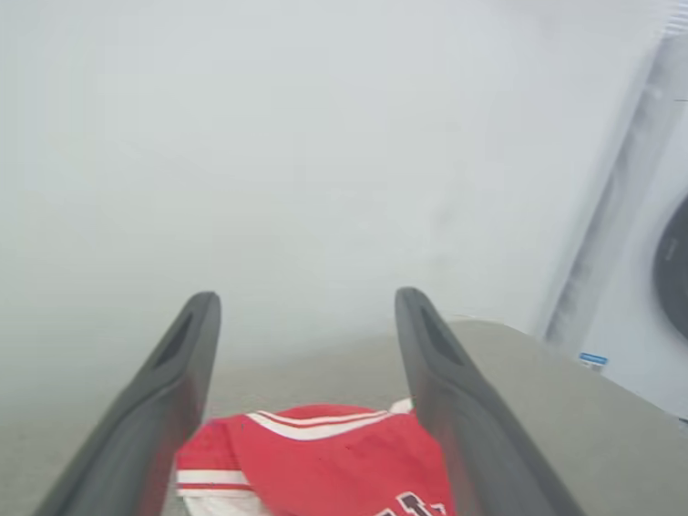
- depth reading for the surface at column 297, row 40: 0.523 metres
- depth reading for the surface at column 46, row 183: 0.437 metres
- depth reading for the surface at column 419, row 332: 0.089 metres
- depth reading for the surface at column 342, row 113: 0.588 metres
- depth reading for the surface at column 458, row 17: 0.633 metres
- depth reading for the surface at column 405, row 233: 0.725 metres
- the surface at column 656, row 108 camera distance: 0.916 metres
